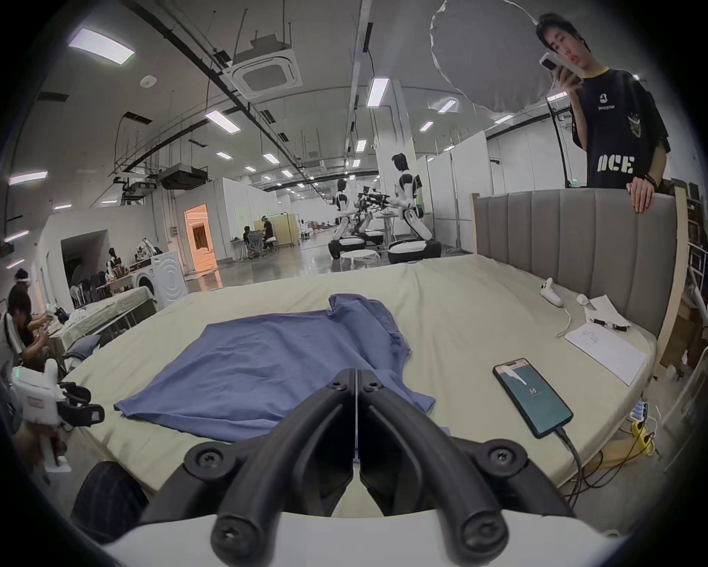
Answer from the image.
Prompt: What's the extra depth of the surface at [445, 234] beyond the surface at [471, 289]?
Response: About 313.4 centimetres

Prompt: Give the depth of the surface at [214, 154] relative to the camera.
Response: About 662.7 centimetres

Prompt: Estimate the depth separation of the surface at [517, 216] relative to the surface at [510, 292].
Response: About 14.7 centimetres

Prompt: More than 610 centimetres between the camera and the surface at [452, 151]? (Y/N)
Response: N

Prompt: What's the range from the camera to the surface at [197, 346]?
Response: About 49.3 centimetres

